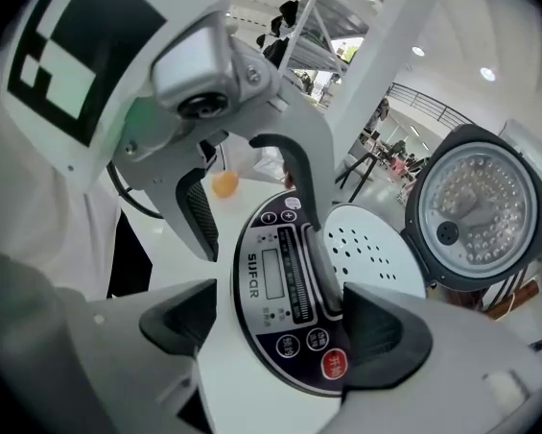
Input: Work out how far the surface at 342,334 is from the camera's viewpoint.
1: 127 mm 2: 79 mm
Output: 2: 79 mm
Input: Work out how far the surface at 300,132 is from the camera's viewpoint.
1: 151 mm 2: 87 mm
Output: 2: 87 mm
Input: Work out how far the surface at 321,137 is from the camera's viewpoint.
1: 90 mm 2: 151 mm
Output: 1: 90 mm
Input: Work out how far the surface at 255,141 is from the camera's viewpoint.
1: 87 mm 2: 165 mm
Output: 1: 87 mm
